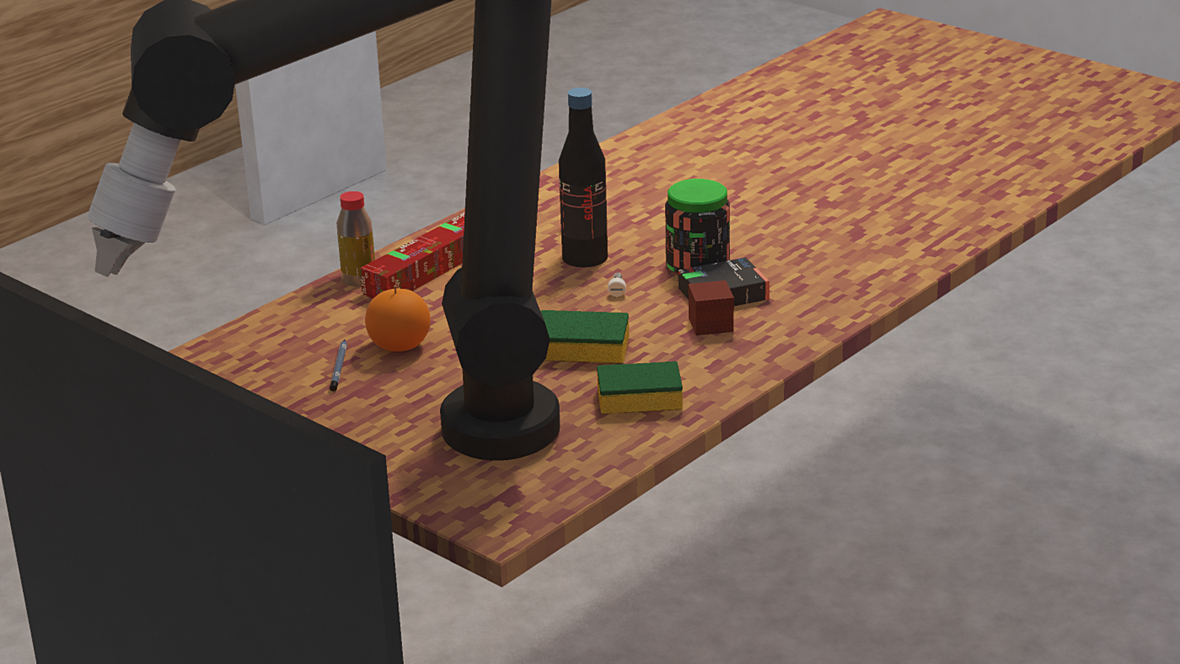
The box at column 416, row 260 is how far from the camera?
Approx. 2.69 metres.

Measure how far the pen at column 338, row 366 and the bottle at column 354, row 237 are from each other.
Approx. 0.23 metres.

Range to the pen at column 338, row 366?
Approx. 2.52 metres.

Give me the depth of the sponge at column 587, row 335.
Approx. 2.52 metres.

What is the direct line distance between the point at column 531, row 14 and the sponge at column 587, row 335?
Approx. 0.51 metres.

